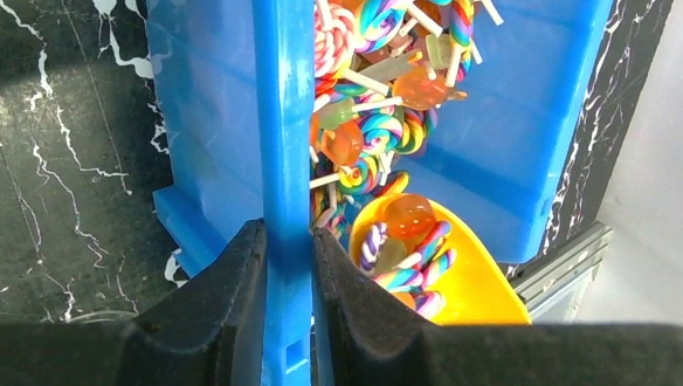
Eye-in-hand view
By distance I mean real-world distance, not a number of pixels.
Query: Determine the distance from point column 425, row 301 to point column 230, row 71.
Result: 13.5 cm.
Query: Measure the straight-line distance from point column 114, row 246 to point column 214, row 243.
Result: 7.1 cm.
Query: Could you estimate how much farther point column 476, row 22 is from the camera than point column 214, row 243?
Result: 3.5 cm.
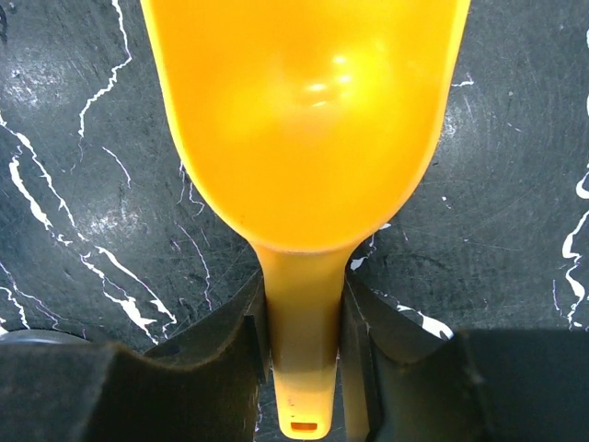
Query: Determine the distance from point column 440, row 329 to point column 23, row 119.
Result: 17.0 cm.
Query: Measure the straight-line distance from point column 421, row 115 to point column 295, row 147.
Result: 3.0 cm.
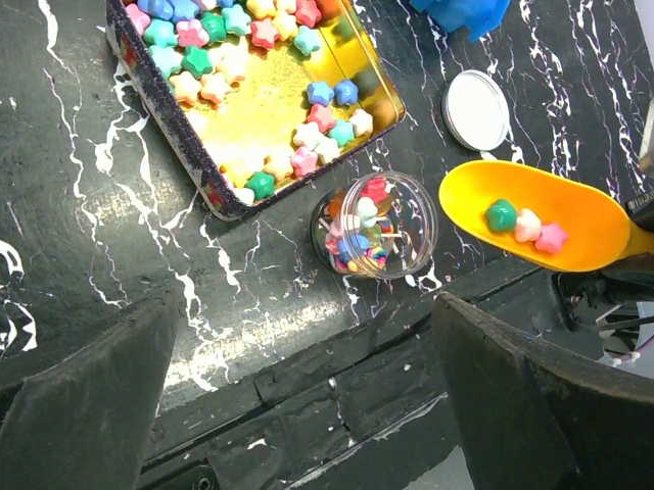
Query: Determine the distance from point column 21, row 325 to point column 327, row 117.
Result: 26.9 cm.
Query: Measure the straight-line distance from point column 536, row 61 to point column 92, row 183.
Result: 50.7 cm.
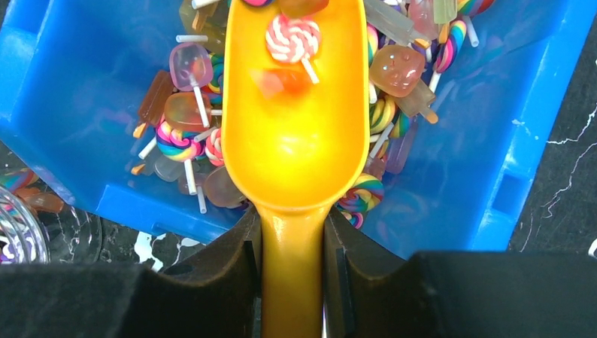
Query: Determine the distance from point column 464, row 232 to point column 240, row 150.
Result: 8.7 cm.
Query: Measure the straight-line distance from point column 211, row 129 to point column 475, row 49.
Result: 11.5 cm.
